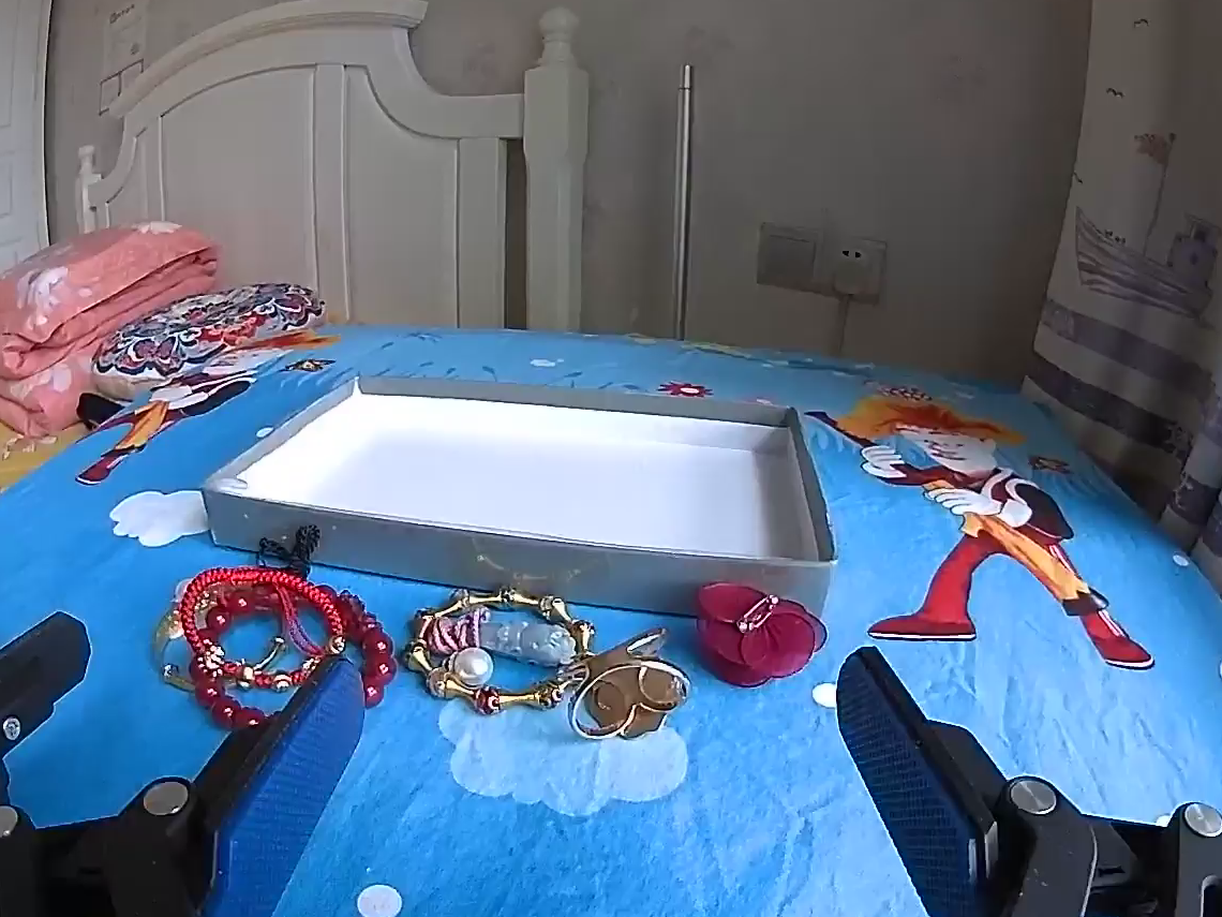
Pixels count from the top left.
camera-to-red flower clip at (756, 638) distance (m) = 0.226
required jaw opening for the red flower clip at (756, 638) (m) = 0.043
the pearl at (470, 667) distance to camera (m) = 0.226
